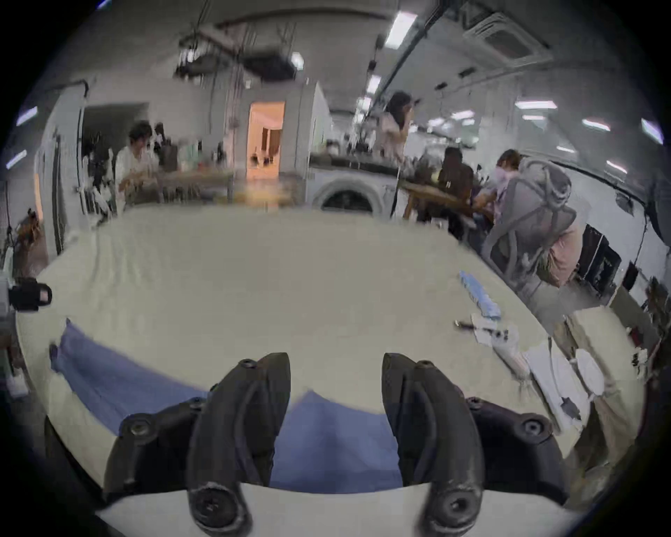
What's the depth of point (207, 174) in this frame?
Roughly 92 cm
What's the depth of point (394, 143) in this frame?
Roughly 138 cm
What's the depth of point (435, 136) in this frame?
Roughly 547 cm
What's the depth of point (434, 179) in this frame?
Roughly 121 cm
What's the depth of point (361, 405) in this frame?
Roughly 22 cm
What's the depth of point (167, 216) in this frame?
Roughly 72 cm
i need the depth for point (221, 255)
Roughly 49 cm
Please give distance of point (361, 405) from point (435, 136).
Roughly 799 cm
